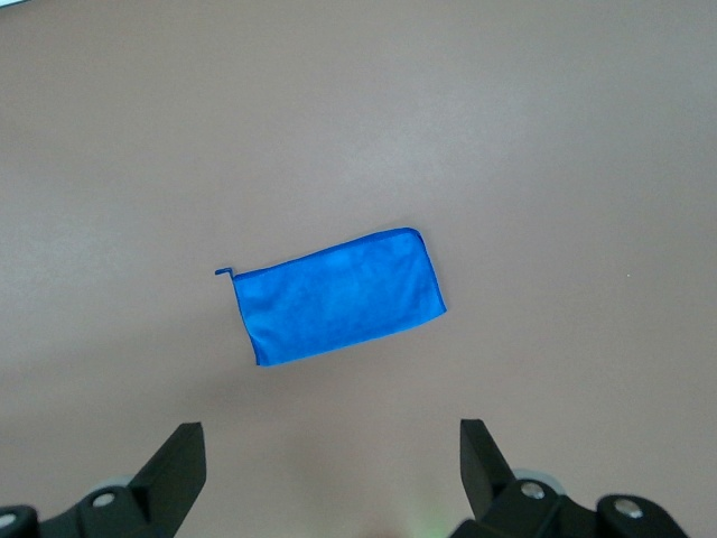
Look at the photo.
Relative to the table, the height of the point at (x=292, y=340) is zero centimetres.
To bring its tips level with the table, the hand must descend forty-nine centimetres.
